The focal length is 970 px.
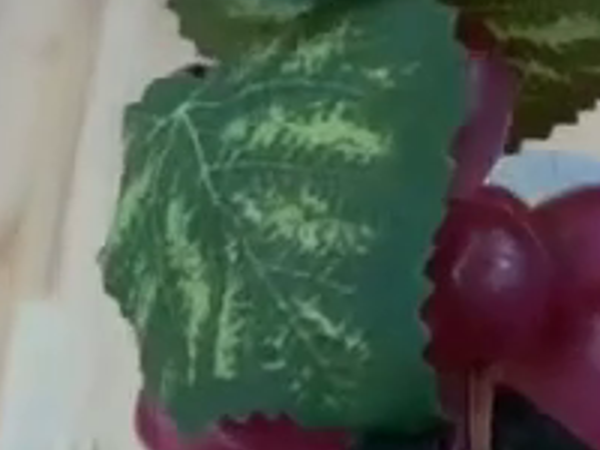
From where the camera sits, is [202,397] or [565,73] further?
[565,73]

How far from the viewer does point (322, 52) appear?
0.107 meters

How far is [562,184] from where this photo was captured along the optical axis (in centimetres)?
43.2

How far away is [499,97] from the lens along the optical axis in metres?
0.119

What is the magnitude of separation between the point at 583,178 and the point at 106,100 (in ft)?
0.834

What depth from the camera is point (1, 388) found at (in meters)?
0.472

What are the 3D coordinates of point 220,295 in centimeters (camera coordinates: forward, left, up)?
(10.3, 0.8, -0.8)

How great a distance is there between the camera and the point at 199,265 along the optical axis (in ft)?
0.349

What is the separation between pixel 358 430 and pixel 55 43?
49.9 cm

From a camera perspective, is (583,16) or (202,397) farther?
(583,16)

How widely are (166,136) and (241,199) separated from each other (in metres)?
0.015

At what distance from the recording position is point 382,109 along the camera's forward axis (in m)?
0.101

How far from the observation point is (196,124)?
0.369ft

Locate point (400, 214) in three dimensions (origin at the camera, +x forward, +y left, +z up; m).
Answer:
(0.097, -0.010, 0.001)

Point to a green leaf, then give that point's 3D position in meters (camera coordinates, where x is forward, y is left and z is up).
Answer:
(283,211), at (0.102, 0.002, 0.001)

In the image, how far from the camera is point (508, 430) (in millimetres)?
91
